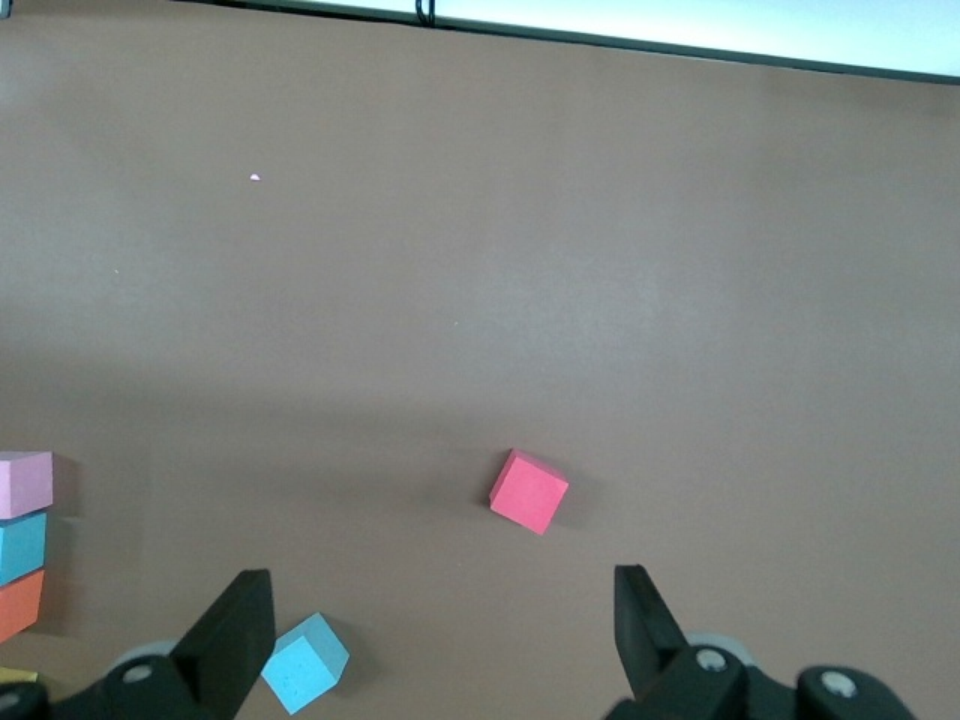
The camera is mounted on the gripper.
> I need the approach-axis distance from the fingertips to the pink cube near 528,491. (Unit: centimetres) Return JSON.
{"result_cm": 40}
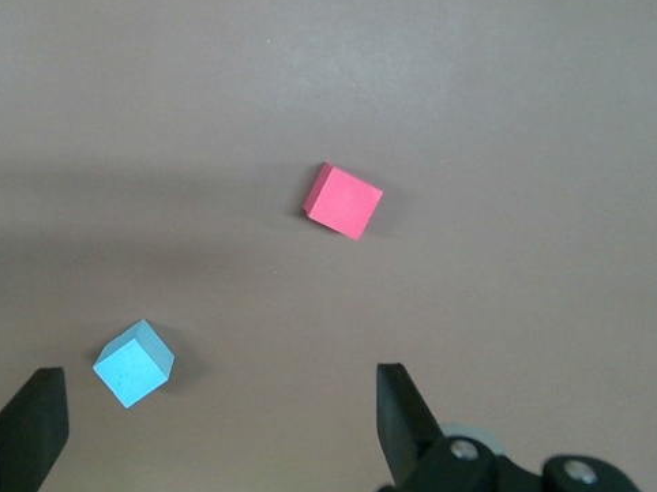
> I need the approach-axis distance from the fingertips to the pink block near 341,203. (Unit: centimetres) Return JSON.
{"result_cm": 39}
